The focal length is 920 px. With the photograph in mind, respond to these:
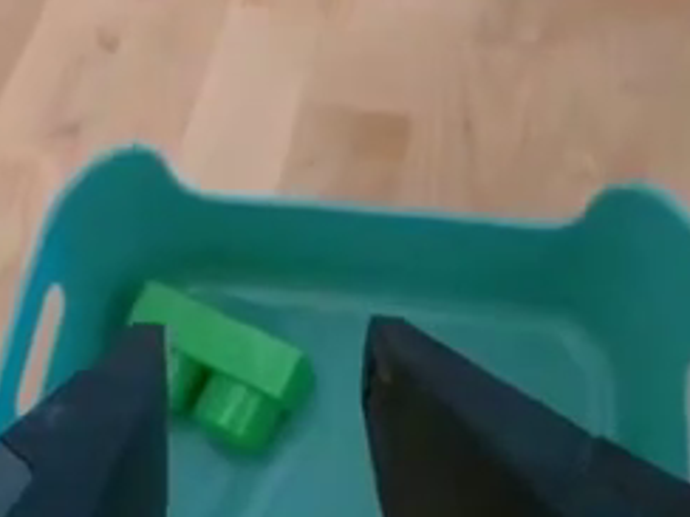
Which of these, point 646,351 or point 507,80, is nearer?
point 646,351

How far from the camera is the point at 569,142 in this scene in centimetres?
38.7

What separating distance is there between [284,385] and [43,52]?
215 mm

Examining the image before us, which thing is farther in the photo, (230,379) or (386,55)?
(386,55)

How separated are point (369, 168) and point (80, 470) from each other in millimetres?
323

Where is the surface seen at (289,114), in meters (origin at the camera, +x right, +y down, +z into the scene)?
(-0.025, -0.063, 0.398)

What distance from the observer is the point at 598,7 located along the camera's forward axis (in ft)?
1.366

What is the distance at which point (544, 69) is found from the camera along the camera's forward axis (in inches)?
15.88

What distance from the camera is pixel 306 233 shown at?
33.0cm

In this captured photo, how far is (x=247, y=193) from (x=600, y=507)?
323mm

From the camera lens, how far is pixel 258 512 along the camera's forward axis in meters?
0.321

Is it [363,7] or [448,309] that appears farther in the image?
[363,7]

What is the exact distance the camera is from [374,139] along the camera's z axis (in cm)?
39.1

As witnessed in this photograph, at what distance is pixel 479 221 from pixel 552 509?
0.253m

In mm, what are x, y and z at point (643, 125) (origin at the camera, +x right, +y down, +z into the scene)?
(117, -54, 389)

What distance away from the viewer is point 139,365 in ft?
0.291

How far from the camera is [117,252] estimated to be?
322 millimetres

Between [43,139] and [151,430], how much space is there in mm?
342

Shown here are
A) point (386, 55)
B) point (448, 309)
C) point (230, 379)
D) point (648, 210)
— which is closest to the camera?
point (648, 210)

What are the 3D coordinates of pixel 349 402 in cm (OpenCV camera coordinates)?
(0.0, 5.2, 33.9)

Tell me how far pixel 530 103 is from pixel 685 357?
0.141 metres

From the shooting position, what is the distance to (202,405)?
1.036ft

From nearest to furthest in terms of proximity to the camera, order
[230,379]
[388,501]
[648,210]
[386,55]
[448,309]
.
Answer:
[388,501] → [648,210] → [230,379] → [448,309] → [386,55]
